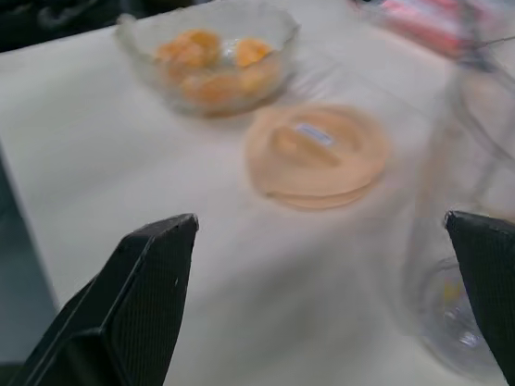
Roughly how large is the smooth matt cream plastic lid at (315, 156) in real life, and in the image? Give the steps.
Physical span ≈ 13.2 cm
Opposite edges: (245, 156), (388, 156)
Span in pixels = 388 - 245 = 143 px
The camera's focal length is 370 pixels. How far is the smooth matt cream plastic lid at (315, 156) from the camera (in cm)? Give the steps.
Distance = focal length * physical span / span in pixels = 370 * 13.2 / 143 = 34.2 cm
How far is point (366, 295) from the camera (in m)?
0.244
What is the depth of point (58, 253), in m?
0.272
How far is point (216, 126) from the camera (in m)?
0.377
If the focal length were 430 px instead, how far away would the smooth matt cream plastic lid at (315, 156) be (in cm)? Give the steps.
Distance = focal length * physical span / span in pixels = 430 * 13.2 / 143 = 39.7 cm
